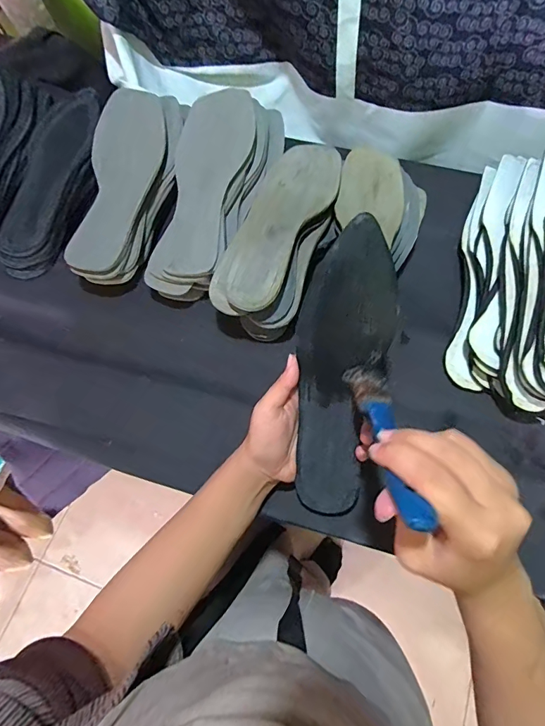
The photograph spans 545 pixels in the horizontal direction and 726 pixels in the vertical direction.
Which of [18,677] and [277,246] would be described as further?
[277,246]

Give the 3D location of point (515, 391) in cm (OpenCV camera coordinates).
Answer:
(23.5, 2.7, 37.7)

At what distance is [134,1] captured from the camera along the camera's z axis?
57.7 cm

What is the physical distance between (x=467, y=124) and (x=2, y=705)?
2.825ft

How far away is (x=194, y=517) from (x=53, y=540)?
115.3 centimetres

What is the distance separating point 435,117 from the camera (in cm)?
63.2

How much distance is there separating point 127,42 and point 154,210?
304mm

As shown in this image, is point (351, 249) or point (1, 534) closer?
point (351, 249)

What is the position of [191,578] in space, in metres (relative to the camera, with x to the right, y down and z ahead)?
(-0.067, 0.184, 0.374)

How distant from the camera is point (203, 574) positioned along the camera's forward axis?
376mm

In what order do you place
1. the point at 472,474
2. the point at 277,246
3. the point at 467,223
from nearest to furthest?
the point at 472,474 → the point at 277,246 → the point at 467,223

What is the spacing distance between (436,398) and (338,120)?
1.682 ft

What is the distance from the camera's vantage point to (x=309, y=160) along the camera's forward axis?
1.542 ft

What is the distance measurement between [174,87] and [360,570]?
4.007 ft

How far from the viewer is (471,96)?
22.77 inches

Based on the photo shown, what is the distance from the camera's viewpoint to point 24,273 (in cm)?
51.9

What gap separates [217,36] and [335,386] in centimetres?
63.8

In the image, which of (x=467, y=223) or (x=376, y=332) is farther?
(x=467, y=223)

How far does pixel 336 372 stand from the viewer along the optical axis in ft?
1.132

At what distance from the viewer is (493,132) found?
25.06 inches

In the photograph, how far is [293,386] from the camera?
13.95 inches

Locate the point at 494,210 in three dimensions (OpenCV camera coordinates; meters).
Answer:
(0.257, -0.176, 0.438)

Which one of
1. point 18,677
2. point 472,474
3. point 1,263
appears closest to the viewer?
point 472,474
